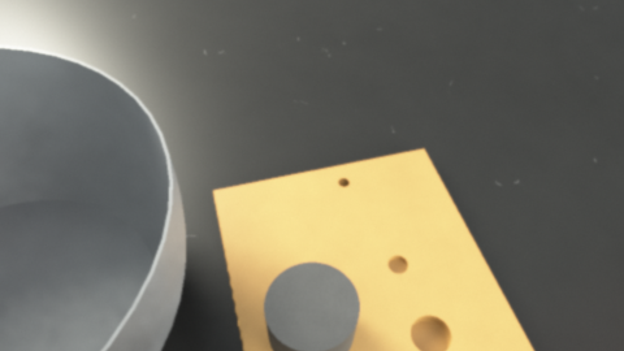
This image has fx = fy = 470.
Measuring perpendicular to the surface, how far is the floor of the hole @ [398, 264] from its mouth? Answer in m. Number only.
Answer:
0.004
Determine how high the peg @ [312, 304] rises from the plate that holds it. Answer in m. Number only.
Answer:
0.028
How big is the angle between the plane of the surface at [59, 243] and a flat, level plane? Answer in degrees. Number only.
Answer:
0
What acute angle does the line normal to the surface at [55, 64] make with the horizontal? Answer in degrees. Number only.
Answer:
1
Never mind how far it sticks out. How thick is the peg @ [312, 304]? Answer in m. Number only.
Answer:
0.040
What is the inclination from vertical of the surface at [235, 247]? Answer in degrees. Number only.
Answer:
90
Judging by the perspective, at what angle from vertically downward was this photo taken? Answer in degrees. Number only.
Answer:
39
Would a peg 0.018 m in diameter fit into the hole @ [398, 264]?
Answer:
No
